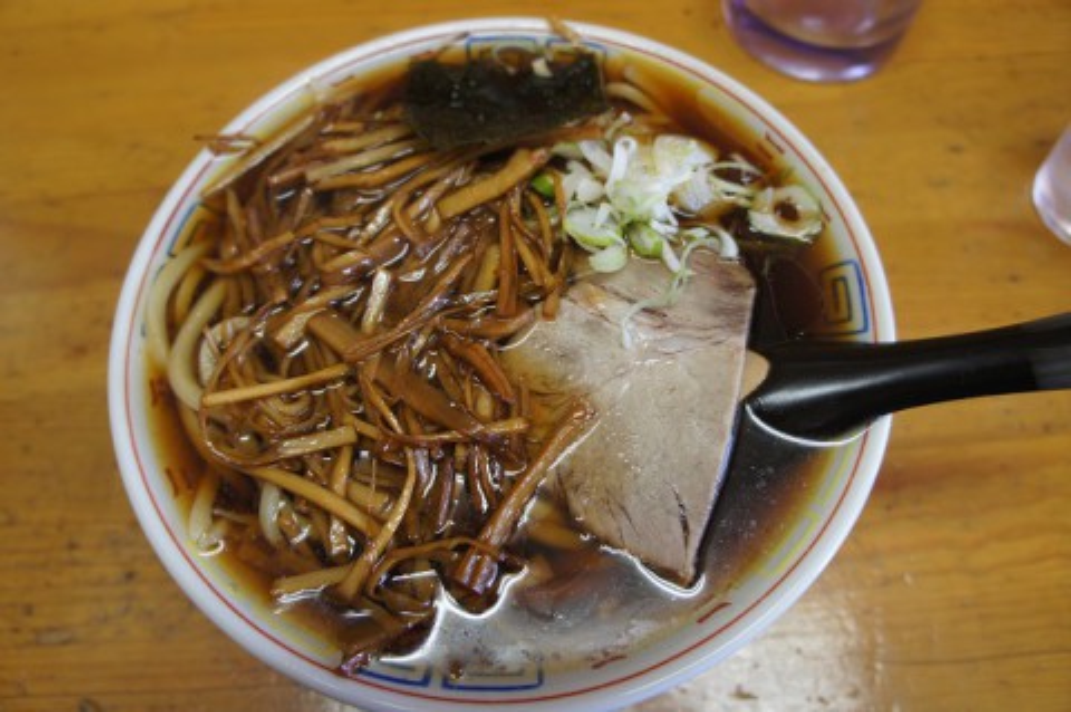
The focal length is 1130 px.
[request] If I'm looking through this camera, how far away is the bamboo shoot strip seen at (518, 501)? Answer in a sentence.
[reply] In this image, the depth of the bamboo shoot strip seen at (518, 501) is roughly 11.7 inches.
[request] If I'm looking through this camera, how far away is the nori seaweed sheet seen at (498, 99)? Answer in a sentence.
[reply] In this image, the depth of the nori seaweed sheet seen at (498, 99) is roughly 13.7 inches.
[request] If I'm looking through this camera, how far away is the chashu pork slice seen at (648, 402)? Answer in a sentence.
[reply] In this image, the depth of the chashu pork slice seen at (648, 402) is roughly 12.0 inches.
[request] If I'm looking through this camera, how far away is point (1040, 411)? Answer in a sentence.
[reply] In this image, the depth of point (1040, 411) is roughly 13.9 inches.
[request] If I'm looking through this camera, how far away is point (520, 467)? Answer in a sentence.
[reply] In this image, the depth of point (520, 467) is roughly 12.1 inches.
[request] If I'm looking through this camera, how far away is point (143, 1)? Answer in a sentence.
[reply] In this image, the depth of point (143, 1) is roughly 17.7 inches.
